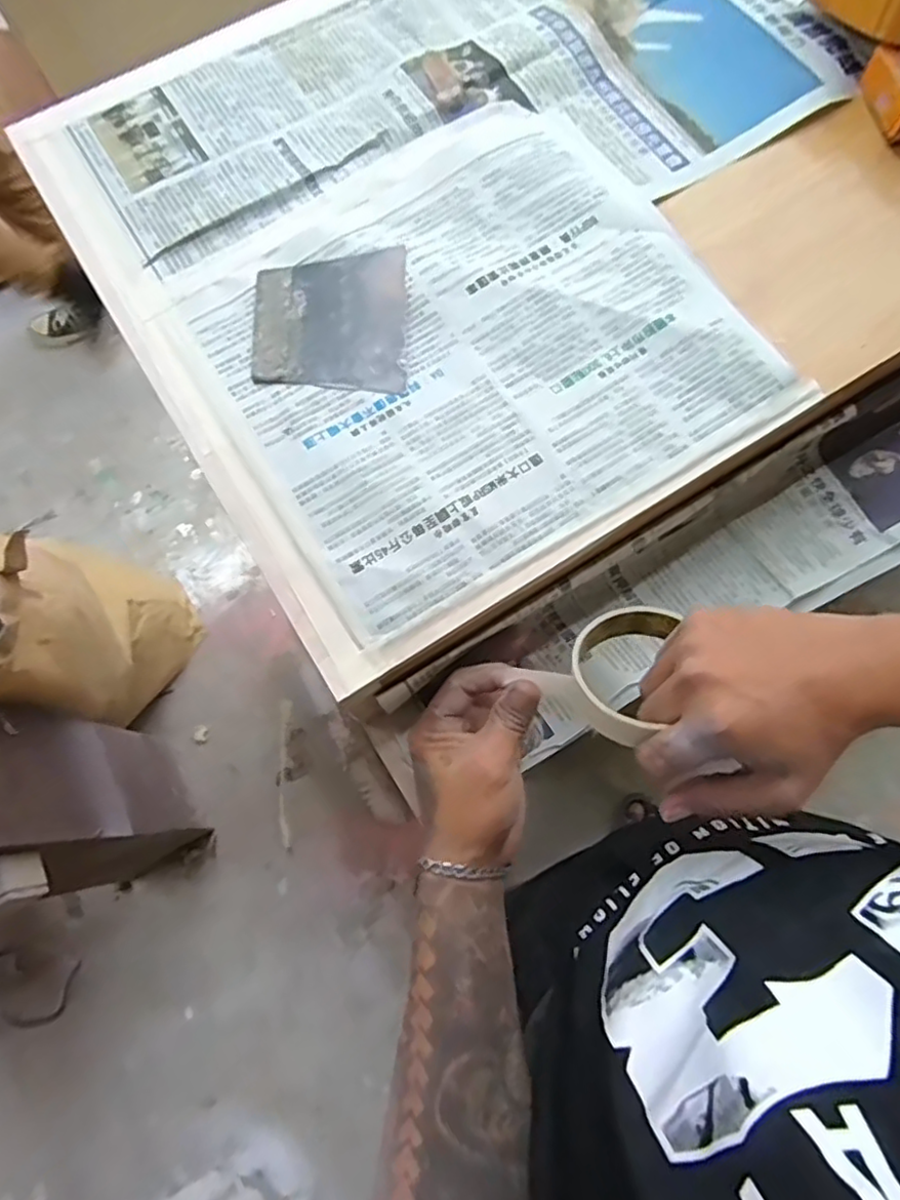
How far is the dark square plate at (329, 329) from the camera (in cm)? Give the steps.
Edge pixels: (253, 321), (407, 321)
True span ~ 10.2 cm
Span in the image = 407 - 253 = 154 px
Focal length ~ 660 px
Distance from the camera = focal length * true span / span in the image = 660 * 10.2 / 154 = 43.7 cm
